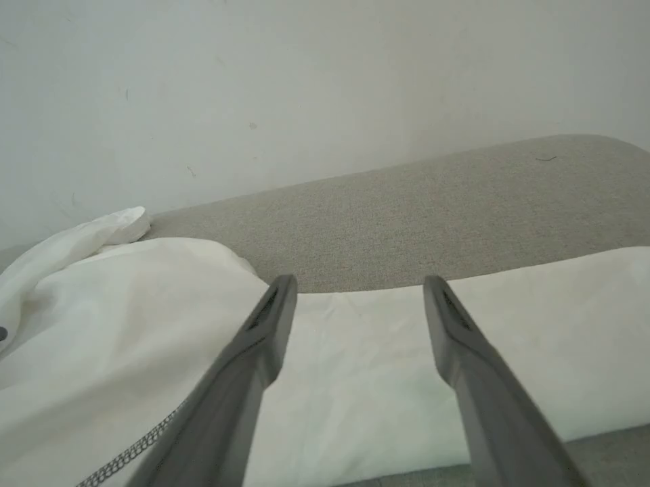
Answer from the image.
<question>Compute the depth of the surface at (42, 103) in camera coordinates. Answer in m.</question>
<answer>~0.495 meters.</answer>
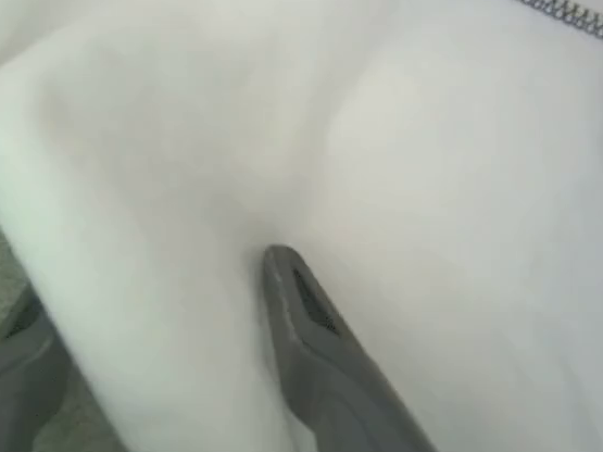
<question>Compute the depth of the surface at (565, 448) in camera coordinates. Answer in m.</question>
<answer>~0.119 meters.</answer>
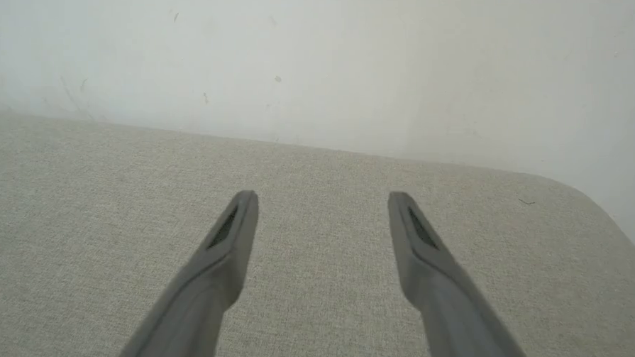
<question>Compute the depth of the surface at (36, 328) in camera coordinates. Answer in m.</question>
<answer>~0.225 meters.</answer>
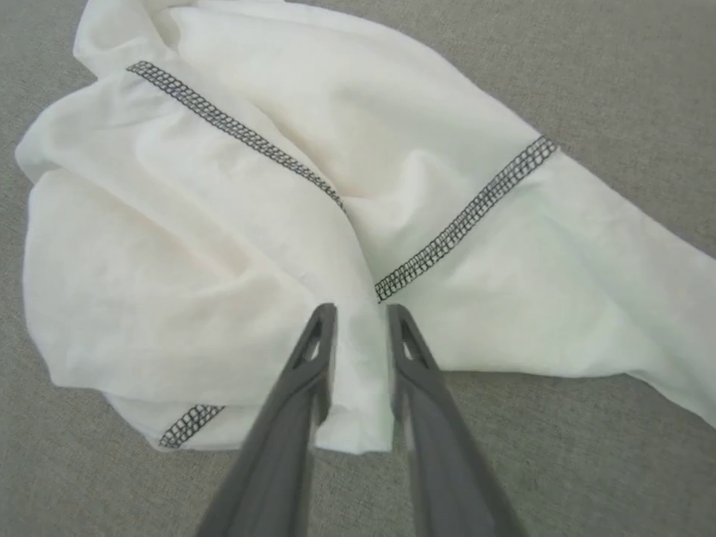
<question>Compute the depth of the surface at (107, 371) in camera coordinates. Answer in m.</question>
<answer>~0.118 meters.</answer>
